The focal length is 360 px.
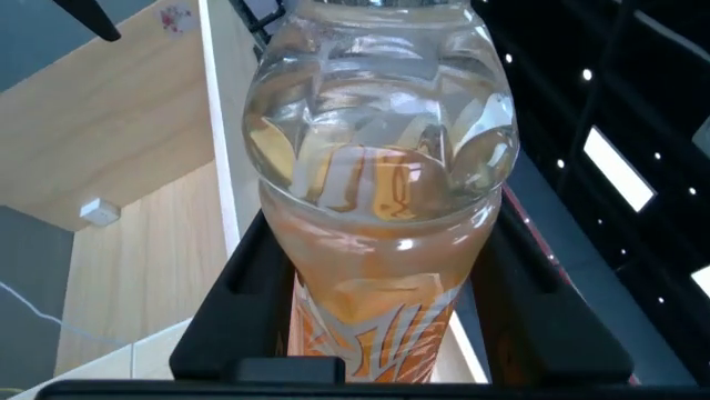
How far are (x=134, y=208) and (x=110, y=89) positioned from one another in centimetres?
46.9

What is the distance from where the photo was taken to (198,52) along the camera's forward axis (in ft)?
3.26

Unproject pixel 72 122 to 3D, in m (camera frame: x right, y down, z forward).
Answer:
(-0.825, -0.226, 1.070)

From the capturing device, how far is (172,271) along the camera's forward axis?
44.43 inches

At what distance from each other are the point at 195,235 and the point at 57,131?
49.7 cm

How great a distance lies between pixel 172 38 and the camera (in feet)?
3.12

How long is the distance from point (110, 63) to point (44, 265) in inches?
29.20

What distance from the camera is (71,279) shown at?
4.174ft

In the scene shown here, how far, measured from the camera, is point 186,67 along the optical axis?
1016mm

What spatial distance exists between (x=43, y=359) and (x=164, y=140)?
748 mm

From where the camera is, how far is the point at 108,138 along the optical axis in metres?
1.13

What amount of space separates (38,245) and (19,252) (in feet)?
0.21

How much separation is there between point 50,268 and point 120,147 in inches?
19.87

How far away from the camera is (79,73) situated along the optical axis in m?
0.99

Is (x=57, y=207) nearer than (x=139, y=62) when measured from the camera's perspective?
No

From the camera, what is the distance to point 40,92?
1.00 meters

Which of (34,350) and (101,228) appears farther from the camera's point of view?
(101,228)

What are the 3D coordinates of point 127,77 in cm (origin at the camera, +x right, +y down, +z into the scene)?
(-62.9, -34.2, 101.4)

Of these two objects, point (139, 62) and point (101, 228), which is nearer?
point (139, 62)

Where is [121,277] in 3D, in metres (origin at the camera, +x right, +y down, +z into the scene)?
(-0.757, 0.256, 1.192)

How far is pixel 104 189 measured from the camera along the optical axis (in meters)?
1.26
